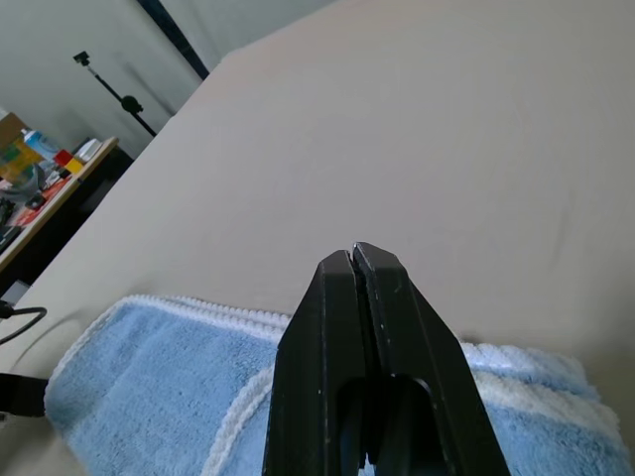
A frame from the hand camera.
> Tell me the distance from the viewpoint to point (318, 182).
295mm.
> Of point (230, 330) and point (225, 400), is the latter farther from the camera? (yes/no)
No.
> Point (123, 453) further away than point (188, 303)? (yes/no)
No.
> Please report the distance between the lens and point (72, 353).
331mm.
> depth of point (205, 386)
220mm.
